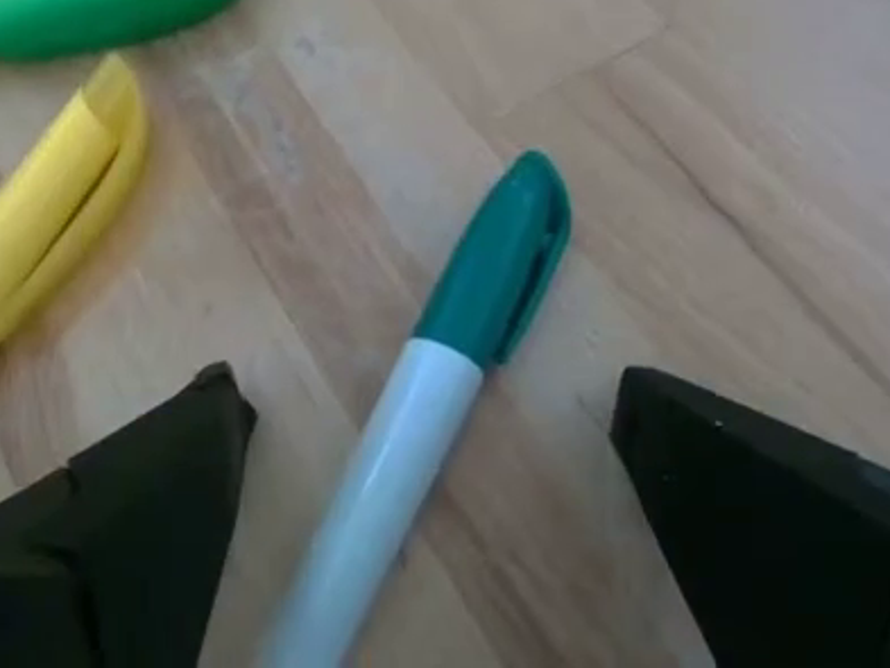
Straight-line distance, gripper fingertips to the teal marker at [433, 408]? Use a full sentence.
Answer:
Right now, the teal marker at [433, 408] is 0.7 centimeters from the gripper tips.
